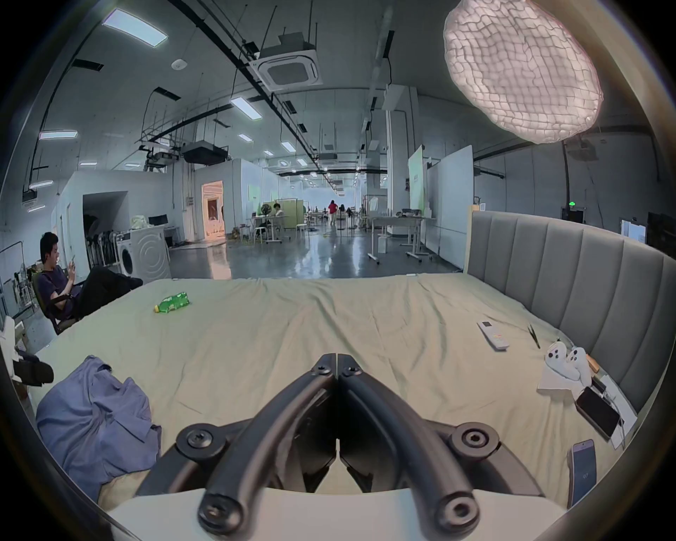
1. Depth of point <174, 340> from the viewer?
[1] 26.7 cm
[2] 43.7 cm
[2]
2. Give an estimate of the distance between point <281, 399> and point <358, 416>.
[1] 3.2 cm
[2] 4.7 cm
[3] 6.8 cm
[1]
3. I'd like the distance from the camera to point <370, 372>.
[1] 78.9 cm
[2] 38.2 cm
[2]
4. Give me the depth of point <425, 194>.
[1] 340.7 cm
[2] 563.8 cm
[1]
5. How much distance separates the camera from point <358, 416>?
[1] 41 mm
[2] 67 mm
[2]
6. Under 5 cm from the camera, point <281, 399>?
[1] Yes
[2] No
[2]
